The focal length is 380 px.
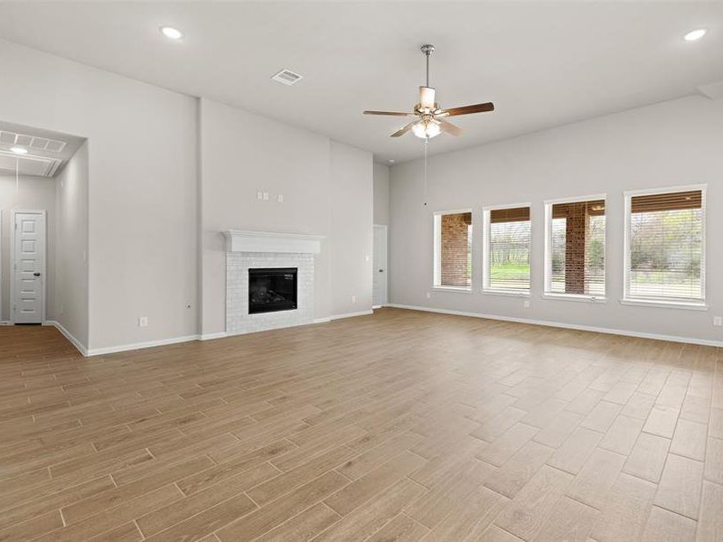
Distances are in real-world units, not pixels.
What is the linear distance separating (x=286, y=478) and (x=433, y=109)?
3773mm

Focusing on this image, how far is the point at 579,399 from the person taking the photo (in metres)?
3.18

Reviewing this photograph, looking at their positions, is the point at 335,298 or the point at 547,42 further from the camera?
the point at 335,298

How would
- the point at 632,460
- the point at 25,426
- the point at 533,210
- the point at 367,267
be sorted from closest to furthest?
the point at 632,460 → the point at 25,426 → the point at 533,210 → the point at 367,267

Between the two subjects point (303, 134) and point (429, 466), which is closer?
point (429, 466)

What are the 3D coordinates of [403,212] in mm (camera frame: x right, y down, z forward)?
(1077, -1447, 9372)

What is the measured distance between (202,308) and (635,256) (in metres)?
6.79

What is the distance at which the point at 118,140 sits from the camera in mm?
5186

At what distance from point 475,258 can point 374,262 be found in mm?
2613

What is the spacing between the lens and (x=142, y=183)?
538 cm

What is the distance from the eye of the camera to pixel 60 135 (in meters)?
4.89

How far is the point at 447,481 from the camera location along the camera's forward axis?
2034mm

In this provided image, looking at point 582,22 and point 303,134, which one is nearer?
point 582,22

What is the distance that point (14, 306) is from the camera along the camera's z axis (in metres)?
7.61

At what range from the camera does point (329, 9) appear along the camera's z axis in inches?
142

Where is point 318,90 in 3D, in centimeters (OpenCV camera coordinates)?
(-58, -255, 541)

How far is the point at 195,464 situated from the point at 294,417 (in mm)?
794

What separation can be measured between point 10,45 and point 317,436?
5.37 metres

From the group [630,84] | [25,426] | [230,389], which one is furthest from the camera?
[630,84]

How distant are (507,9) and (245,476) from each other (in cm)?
433

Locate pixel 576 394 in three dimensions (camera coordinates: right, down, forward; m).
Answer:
(1.95, 1.11, 3.31)

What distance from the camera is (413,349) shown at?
16.7 feet

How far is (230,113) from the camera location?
6.09m
